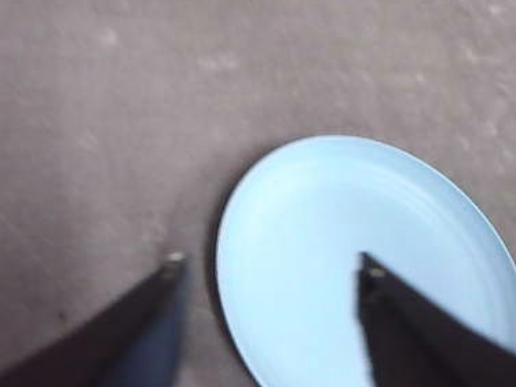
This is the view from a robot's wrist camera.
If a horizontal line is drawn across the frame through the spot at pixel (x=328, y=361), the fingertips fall above it.
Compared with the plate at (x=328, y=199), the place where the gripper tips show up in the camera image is lower.
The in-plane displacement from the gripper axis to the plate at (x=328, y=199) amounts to 3.6 cm right and 10.4 cm down.
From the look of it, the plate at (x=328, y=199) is 41.4 cm from the camera.
